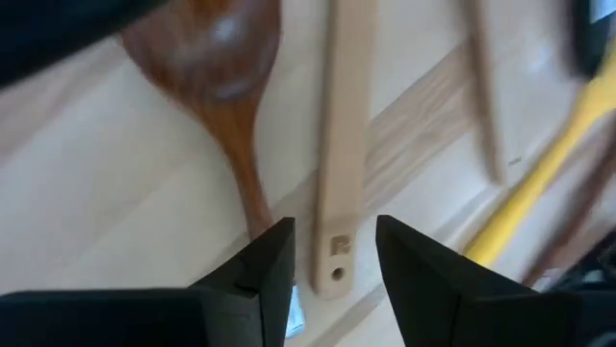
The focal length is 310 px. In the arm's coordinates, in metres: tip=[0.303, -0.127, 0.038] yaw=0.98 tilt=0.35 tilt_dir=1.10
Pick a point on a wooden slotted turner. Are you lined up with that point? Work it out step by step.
Wooden slotted turner: pixel (339, 165)
Spot straight below the gripper: (296, 186)
Offset right in the image ≈ 0.022 m
Offset up in the image ≈ 0.010 m
Image right, in the arm's axes = (cos(yaw), sin(yaw)) = (cos(0.98), sin(0.98)) = (0.557, 0.830)
Image up, in the arm's axes = (-sin(yaw), cos(yaw)) = (-0.830, 0.557)
Move = offset right · image right + offset up · image up = 0.022 · (0.557, 0.830) + 0.010 · (-0.830, 0.557) = (0.004, 0.024) m
Goal = tip + move = (0.303, -0.127) + (0.004, 0.024) = (0.307, -0.103) m
Length of the move = √(0.004² + 0.024²) = 0.024 m
Lined up (within 0.02 m)? 0.024 ≥ 0.02, so no
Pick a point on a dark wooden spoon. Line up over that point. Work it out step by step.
Dark wooden spoon: pixel (226, 87)
Spot straight below the gripper: (296, 186)
Offset right in the image ≈ -0.030 m
Offset up in the image ≈ 0.048 m
Image right, in the arm's axes = (cos(yaw), sin(yaw)) = (cos(0.98), sin(0.98)) = (0.557, 0.830)
Image up, in the arm's axes = (-sin(yaw), cos(yaw)) = (-0.830, 0.557)
Move = offset right · image right + offset up · image up = -0.030 · (0.557, 0.830) + 0.048 · (-0.830, 0.557) = (-0.057, 0.002) m
Goal = tip + move = (0.303, -0.127) + (-0.057, 0.002) = (0.246, -0.125) m
Length of the move = √((-0.057)² + 0.002²) = 0.057 m
Lined up before the move (within 0.02 m)? 0.057 ≥ 0.02, so no
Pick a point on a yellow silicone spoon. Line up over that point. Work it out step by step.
Yellow silicone spoon: pixel (539, 173)
Spot straight below the gripper: (296, 186)
Offset right in the image ≈ 0.161 m
Offset up in the image ≈ -0.008 m (as if seen from straight overhead; perspective puts the point's pixel above the landing spot)
Image right, in the arm's axes = (cos(yaw), sin(yaw)) = (cos(0.98), sin(0.98)) = (0.557, 0.830)
Image up, in the arm's axes = (-sin(yaw), cos(yaw)) = (-0.830, 0.557)
Move = offset right · image right + offset up · image up = 0.161 · (0.557, 0.830) + (-0.008) · (-0.830, 0.557) = (0.096, 0.129) m
Goal = tip + move = (0.303, -0.127) + (0.096, 0.129) = (0.399, 0.002) m
Length of the move = √(0.096² + 0.129²) = 0.161 m
Lined up before the move (within 0.02 m)? 0.161 ≥ 0.02, so no
